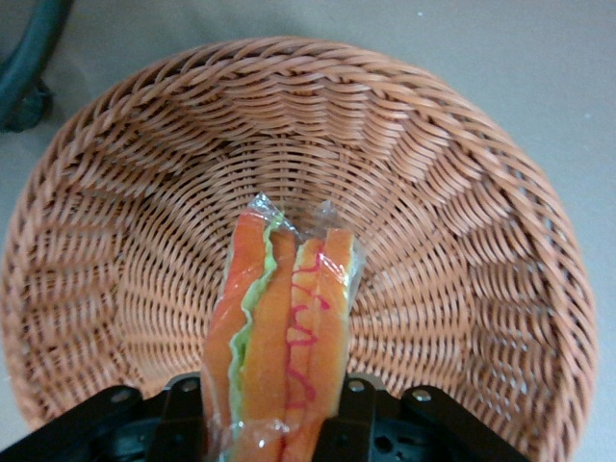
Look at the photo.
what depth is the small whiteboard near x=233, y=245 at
I don't see the small whiteboard anywhere in the frame.

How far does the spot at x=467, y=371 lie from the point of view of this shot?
About 8.1 in.

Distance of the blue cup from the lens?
No blue cup in view, so I can't say.

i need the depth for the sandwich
4.7 in.

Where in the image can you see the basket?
x=462, y=242

